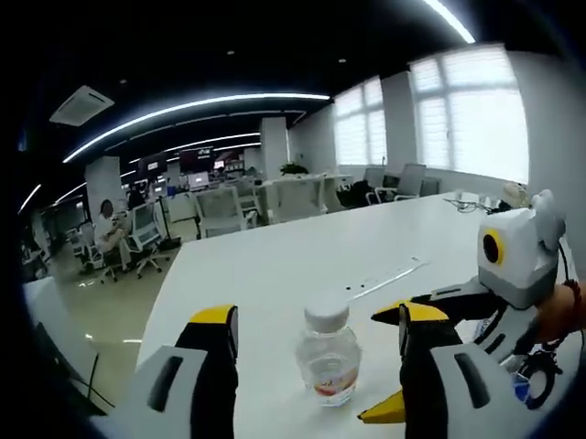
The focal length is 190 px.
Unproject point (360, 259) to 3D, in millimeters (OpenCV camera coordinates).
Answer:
(134, 96, 535)

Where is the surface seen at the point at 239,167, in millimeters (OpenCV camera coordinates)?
(-2281, -1794, 5525)

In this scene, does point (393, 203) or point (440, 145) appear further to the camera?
point (440, 145)

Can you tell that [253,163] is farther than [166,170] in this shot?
Yes

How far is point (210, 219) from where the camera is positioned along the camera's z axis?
5.537 ft

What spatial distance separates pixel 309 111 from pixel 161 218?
15.814ft

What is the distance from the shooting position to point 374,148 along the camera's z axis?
3.325 m

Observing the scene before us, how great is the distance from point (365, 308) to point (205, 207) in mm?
1706

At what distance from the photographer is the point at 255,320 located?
0.329 m

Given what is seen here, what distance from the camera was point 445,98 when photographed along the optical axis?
1717 mm

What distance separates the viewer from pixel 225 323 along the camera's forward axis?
0.082 m

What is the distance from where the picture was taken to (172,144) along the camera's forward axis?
14.517 ft

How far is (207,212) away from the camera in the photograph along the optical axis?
5.379 ft

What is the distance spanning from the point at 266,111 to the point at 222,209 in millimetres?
4125

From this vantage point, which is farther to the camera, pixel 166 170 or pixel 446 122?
pixel 166 170

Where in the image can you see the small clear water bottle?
(328, 356)

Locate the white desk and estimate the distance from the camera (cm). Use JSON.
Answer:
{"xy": [275, 265], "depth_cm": 53.6}

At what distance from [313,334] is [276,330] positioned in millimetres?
221

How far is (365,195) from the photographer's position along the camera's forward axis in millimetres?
2479
